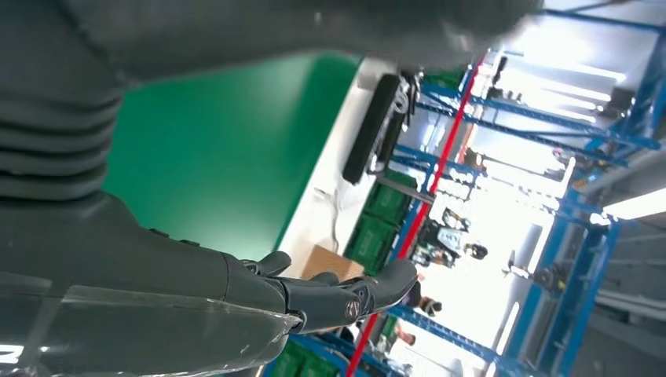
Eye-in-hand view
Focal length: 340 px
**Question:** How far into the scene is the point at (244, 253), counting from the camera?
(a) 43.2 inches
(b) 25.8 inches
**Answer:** b

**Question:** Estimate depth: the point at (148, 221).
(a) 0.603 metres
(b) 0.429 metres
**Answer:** b

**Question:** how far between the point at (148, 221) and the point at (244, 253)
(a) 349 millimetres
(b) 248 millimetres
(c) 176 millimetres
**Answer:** b

